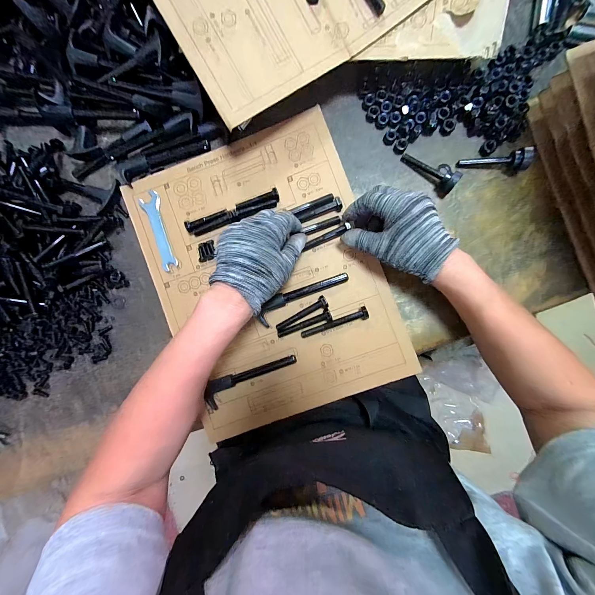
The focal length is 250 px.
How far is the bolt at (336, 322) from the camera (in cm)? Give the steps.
Opposite edges: (302, 338), (367, 311)
Actual size across the view ≈ 9.2 cm
Size in the image = sqrt((367 - 302)^2 + (338 - 311)^2) = 70 px
Distance from the camera = focal length * actual size / size in the image = 250 * 9.2 / 70 = 32.9 cm
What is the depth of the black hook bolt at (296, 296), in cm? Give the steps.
Opposite edges: (260, 322), (344, 273)
Actual size across the view ≈ 13.0 cm
Size in the image = sqrt((344 - 260)^2 + (322 - 273)^2) = 97 px
Distance from the camera = focal length * actual size / size in the image = 250 * 13.0 / 97 = 33.5 cm
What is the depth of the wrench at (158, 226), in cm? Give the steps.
Opposite edges: (149, 191), (177, 267)
Actual size across the view ≈ 11.1 cm
Size in the image = sqrt((177 - 149)^2 + (267 - 191)^2) = 81 px
Distance from the camera = focal length * actual size / size in the image = 250 * 11.1 / 81 = 34.3 cm
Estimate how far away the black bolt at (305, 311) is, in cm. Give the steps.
Opposite edges: (278, 331), (326, 300)
Actual size across the view ≈ 7.6 cm
Size in the image = sqrt((326 - 278)^2 + (331 - 300)^2) = 57 px
Distance from the camera = focal length * actual size / size in the image = 250 * 7.6 / 57 = 33.3 cm
